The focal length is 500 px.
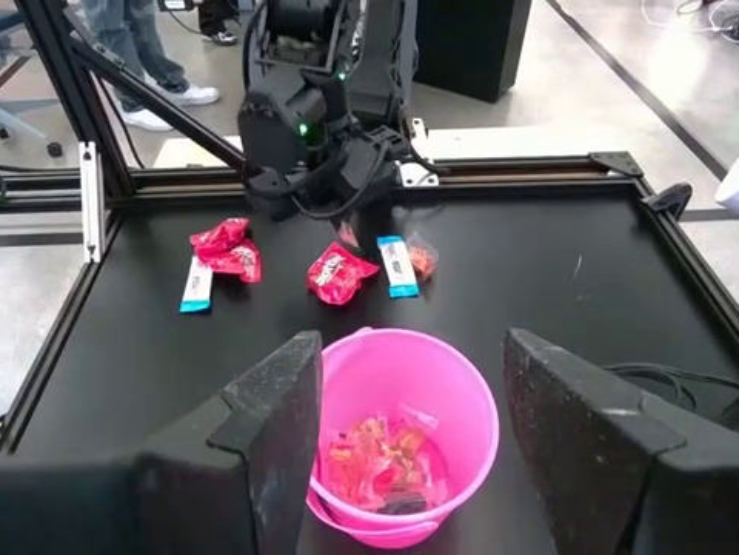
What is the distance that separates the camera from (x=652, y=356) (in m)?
0.52

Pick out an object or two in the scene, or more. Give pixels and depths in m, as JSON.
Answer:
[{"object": "bar", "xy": [397, 265], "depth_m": 0.598}, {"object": "packet", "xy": [339, 270], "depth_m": 0.584}, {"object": "pink bucket", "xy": [402, 384], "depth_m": 0.419}]

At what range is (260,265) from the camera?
61.4 centimetres

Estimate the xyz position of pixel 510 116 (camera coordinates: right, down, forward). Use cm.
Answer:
(71.8, -82.1, 254.7)

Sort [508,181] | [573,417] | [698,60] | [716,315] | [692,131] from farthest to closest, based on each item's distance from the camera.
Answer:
[698,60], [692,131], [508,181], [716,315], [573,417]

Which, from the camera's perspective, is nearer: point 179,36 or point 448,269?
point 448,269

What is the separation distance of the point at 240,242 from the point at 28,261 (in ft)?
5.42

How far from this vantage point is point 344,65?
17.19 inches

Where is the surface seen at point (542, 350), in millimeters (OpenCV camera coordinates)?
(33, 14, 95)

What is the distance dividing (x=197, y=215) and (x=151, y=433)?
0.32 m

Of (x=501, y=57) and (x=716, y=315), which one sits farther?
(x=501, y=57)

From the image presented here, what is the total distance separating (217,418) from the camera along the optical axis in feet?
0.22

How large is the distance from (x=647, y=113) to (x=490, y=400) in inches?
109.00

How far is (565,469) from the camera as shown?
0.264ft

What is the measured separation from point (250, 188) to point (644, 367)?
1.340ft

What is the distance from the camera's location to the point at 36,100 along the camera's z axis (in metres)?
2.53

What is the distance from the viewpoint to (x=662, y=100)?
2672 mm

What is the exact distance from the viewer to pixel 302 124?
419mm
